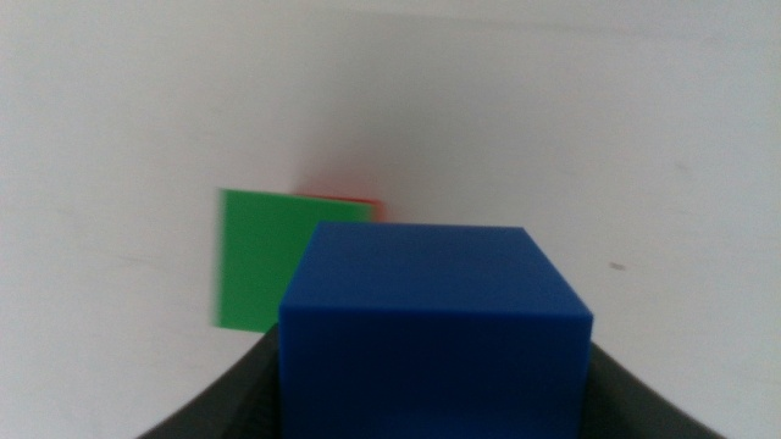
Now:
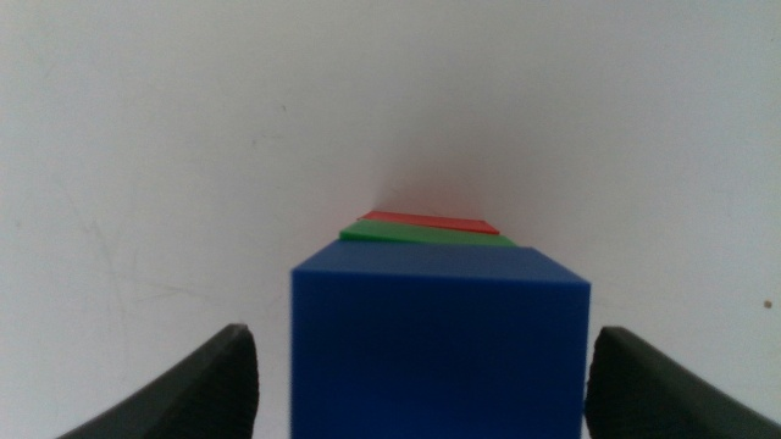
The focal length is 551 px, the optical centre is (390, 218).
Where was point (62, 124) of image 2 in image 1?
[42, 126]
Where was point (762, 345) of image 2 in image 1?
[614, 300]
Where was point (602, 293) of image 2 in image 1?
hidden
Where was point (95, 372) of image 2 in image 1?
[68, 328]
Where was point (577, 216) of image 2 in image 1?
[456, 194]
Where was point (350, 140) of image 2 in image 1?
[272, 135]
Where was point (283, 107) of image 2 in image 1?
[218, 109]
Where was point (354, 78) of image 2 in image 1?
[274, 85]
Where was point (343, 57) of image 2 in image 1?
[265, 68]
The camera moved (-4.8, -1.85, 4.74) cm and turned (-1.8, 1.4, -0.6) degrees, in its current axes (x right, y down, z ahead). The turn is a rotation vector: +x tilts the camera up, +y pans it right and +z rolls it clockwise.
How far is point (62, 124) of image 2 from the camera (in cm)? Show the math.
Same point in image 1: (42, 126)
Lens distortion: small
With the camera's turn undone = (42, 126) rotated by (1.8, -1.4, 0.6) degrees = (22, 103)
Parallax in x = 22 - 62 = -40 px
Pixels from centre = 22 - 390 = -368 px
Depth = (focal length · move right - pixels from centre · move ahead) / parallax = (551 · (-4.8) - (-368) · 4.74) / (-40) = (-2644.8 - (-1744.32)) / (-40) = -900.48 / (-40) = 22.5 cm
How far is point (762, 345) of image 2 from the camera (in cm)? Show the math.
Same point in image 1: (614, 300)
Lens distortion: small
With the camera's turn undone = (614, 300) rotated by (1.8, -1.4, 0.6) degrees = (597, 284)
Parallax in x = 597 - 762 = -165 px
Pixels from centre = 597 - 390 = 207 px
Depth = (focal length · move right - pixels from centre · move ahead) / parallax = (551 · (-4.8) - 207 · 4.74) / (-165) = (-2644.8 - 981.18) / (-165) = -3625.98 / (-165) = 22.0 cm
